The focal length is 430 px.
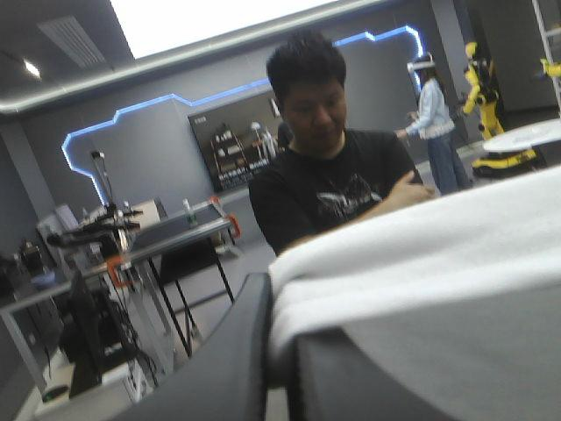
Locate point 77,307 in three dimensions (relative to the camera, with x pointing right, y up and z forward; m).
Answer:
(-0.836, -0.497, 1.837)

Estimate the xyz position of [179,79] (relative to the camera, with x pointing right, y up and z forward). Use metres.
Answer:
(-1.231, 1.385, 5.484)

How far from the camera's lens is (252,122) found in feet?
18.53

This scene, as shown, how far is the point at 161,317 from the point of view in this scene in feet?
10.96

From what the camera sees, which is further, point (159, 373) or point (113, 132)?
point (113, 132)

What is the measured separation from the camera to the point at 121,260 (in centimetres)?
250.5

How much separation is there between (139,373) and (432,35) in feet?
16.56

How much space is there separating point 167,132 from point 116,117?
644 mm

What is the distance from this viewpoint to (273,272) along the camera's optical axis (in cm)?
11.6

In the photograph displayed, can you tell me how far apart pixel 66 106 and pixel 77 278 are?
390.1cm

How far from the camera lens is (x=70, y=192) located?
542.6 centimetres

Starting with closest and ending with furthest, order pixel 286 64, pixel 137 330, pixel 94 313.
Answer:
pixel 286 64, pixel 94 313, pixel 137 330

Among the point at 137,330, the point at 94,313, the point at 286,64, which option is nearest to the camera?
the point at 286,64

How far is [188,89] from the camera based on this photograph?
18.086 feet

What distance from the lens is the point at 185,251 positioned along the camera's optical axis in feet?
9.84

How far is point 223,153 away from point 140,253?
3190mm

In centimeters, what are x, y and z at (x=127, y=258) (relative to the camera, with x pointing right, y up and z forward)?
(-86.4, -40.1, 252.1)

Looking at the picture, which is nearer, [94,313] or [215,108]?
[94,313]

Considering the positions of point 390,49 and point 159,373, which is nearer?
point 159,373

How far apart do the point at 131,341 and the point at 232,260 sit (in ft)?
9.10

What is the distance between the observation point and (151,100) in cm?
545.2

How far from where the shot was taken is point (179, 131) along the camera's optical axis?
218.30 inches

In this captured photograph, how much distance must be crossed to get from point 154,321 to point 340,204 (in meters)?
2.53
